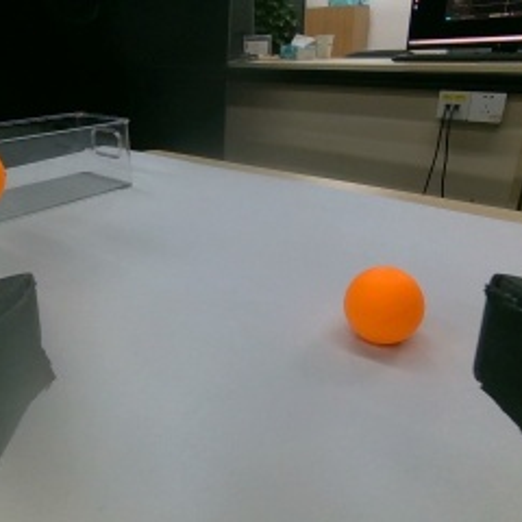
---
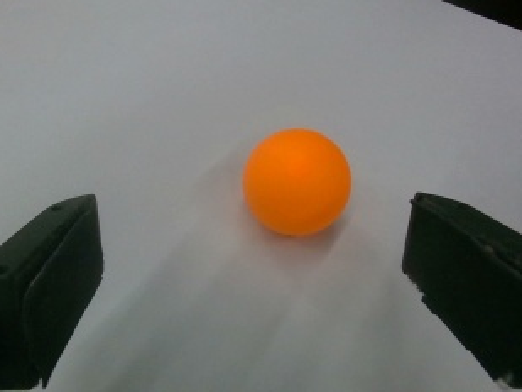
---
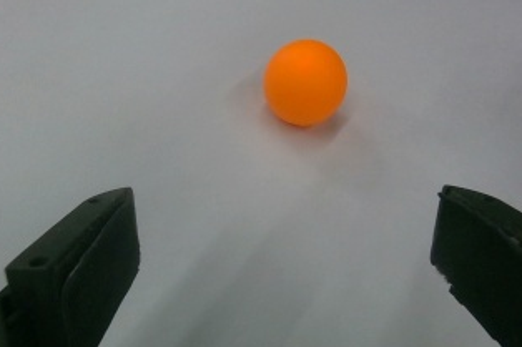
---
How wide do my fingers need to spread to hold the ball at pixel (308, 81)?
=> 3.8 centimeters
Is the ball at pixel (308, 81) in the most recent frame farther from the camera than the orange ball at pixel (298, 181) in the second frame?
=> yes
